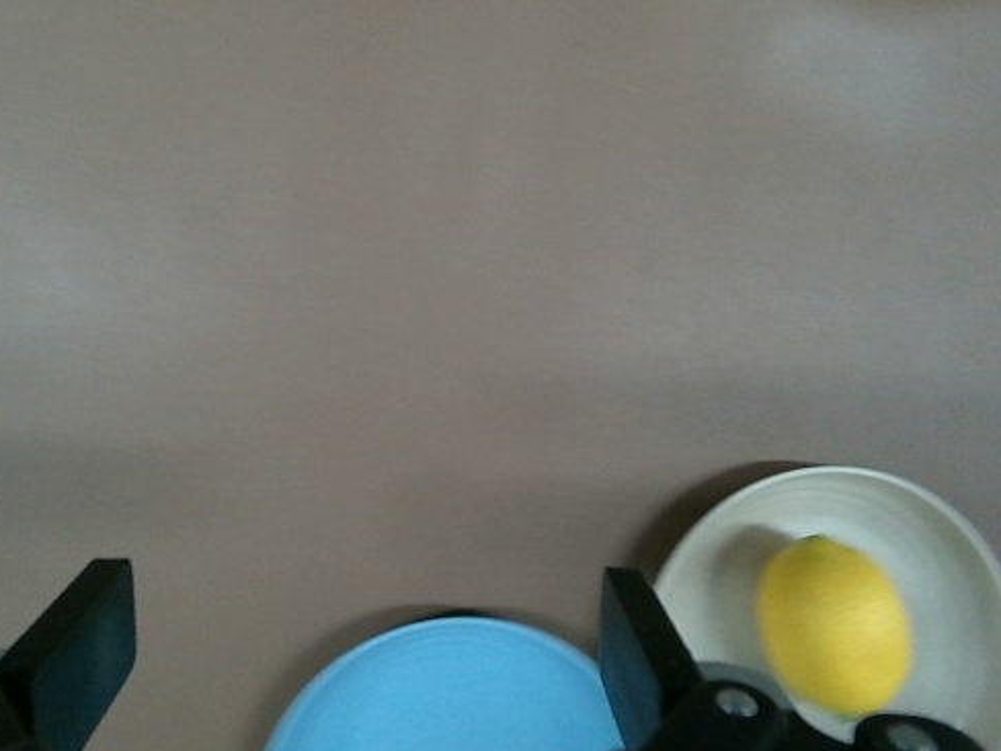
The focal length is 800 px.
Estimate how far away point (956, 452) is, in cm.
41.7
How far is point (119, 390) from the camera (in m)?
0.389
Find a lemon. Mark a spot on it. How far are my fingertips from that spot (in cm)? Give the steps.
Where the fingertips would meet: at (368, 605), depth: about 16.4 cm
Lemon: at (833, 624), depth: about 35.0 cm
Ahead = object depth - fingertip depth = 35.0 - 16.4 = 18.6 cm
Right of the fingertips: about 19.5 cm
Down from the fingertips: about 8.0 cm
Distance = sqrt(ahead^2 + right^2 + down^2) = sqrt(18.6^2 + 19.5^2 + 8.0^2) = 28.1 cm
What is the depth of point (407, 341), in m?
0.400
